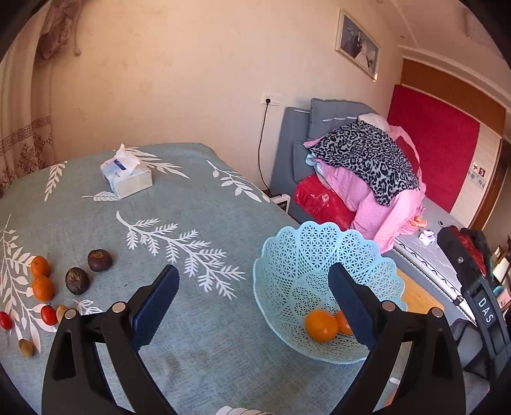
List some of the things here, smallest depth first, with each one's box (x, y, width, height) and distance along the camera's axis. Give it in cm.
1. orange fruit: [305, 309, 33, 33], 18.6 cm
2. orange fruit: [335, 311, 18, 24], 18.7 cm
3. dark brown round fruit: [88, 249, 24, 23], 20.9 cm
4. light blue plastic basket: [253, 222, 154, 142], 27.5 cm
5. tissue pack: [100, 145, 53, 54], 34.3 cm
6. pink blanket: [315, 126, 111, 127], 104.5 cm
7. leopard print blanket: [309, 121, 110, 85], 123.7 cm
8. red blanket: [295, 173, 60, 57], 137.7 cm
9. gray pillow: [308, 98, 68, 42], 142.3 cm
10. gray pillow: [293, 143, 22, 40], 154.2 cm

